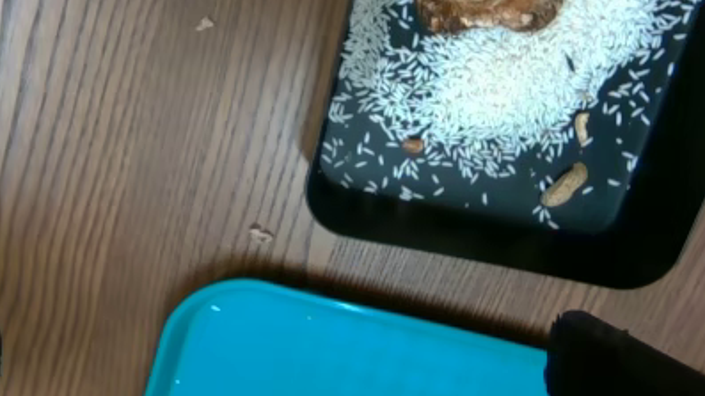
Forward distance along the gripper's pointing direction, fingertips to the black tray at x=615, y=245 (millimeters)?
Approx. 179 millimeters.
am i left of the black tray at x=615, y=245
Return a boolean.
true
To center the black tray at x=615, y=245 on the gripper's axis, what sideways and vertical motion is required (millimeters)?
183 millimeters right; 119 millimeters down.
